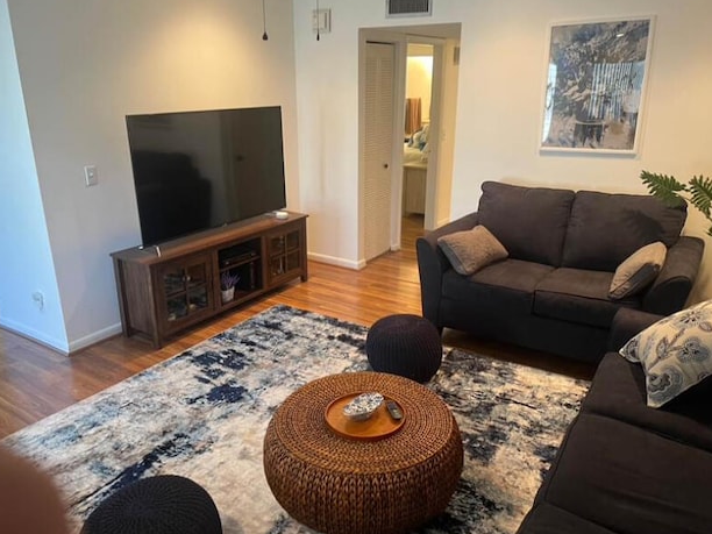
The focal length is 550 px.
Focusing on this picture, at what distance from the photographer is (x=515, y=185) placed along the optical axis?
4.16m

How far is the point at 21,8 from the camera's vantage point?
9.70 feet

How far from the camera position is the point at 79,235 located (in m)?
3.45

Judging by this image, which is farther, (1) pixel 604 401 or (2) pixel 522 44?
(2) pixel 522 44

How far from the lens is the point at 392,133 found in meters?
5.39

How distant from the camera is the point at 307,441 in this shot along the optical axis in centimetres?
200

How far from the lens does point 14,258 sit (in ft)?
11.8

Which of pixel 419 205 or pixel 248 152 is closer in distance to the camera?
pixel 248 152

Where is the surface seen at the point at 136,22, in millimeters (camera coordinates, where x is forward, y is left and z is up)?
(3538, 1419, 1581)

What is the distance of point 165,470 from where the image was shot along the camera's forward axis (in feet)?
7.96

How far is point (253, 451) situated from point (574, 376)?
1921mm

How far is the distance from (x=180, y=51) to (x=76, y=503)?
2973mm

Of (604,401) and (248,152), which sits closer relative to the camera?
(604,401)

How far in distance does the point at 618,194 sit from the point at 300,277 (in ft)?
8.53

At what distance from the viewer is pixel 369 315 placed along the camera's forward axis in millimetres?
4139

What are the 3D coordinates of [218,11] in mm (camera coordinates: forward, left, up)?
(4091, 1031, 1913)

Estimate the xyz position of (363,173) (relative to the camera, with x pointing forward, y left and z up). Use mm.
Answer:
(5015, -69, 851)

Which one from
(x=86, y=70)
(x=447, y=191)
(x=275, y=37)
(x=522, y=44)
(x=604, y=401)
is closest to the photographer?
(x=604, y=401)

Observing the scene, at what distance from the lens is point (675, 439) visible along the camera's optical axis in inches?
78.0

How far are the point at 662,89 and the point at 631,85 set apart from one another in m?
0.19

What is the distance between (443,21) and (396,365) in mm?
2729

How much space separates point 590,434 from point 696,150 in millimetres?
2506

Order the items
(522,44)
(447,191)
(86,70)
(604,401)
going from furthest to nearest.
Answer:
(447,191) → (522,44) → (86,70) → (604,401)
